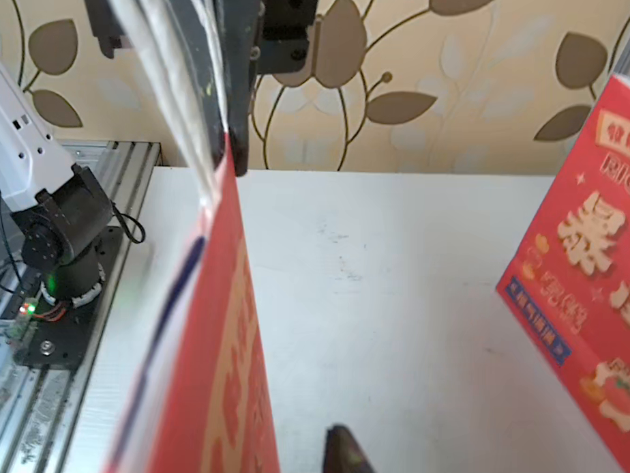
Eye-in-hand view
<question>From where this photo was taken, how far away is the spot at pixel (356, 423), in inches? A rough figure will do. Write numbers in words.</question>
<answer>eighteen inches</answer>
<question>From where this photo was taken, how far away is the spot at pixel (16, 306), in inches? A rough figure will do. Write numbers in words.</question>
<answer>nineteen inches</answer>
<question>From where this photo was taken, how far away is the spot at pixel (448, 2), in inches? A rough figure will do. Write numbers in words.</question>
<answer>twenty-six inches</answer>
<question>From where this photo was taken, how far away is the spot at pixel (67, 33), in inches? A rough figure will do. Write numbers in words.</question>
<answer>twenty-five inches</answer>
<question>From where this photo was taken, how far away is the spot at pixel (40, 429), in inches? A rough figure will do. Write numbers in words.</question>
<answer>sixteen inches</answer>
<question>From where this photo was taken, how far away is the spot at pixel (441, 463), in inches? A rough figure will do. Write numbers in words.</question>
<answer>eighteen inches</answer>
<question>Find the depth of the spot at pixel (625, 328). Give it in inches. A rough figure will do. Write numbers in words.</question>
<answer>eighteen inches</answer>
